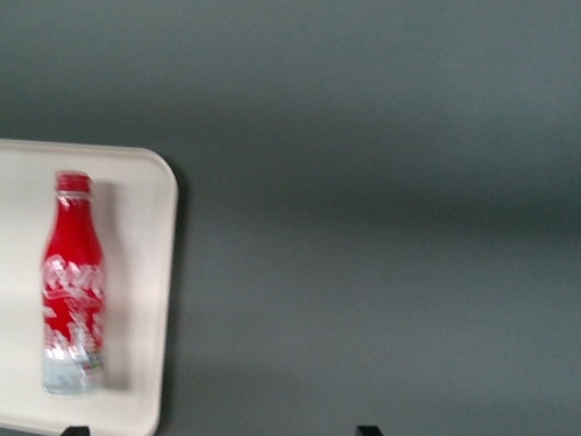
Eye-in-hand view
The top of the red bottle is 4.2 cm above the table.
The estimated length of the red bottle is 19.0 cm.
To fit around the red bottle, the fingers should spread 5.1 cm.
